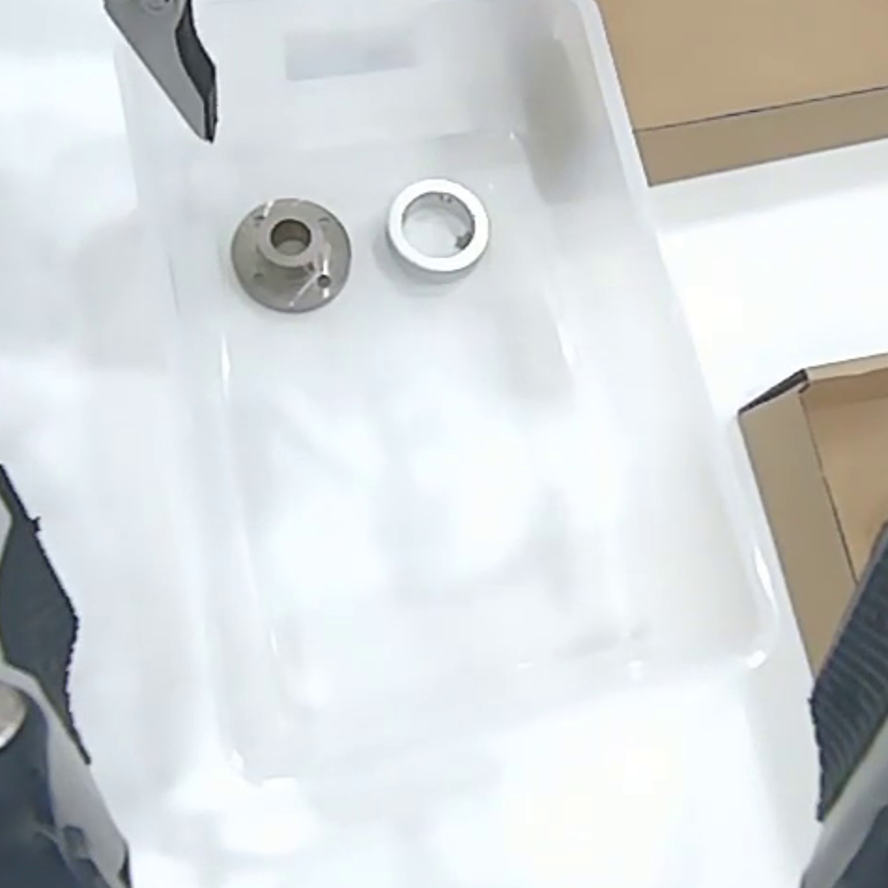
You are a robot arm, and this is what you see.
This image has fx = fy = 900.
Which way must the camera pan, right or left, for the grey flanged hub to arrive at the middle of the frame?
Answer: left
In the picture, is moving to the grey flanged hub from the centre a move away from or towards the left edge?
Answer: towards
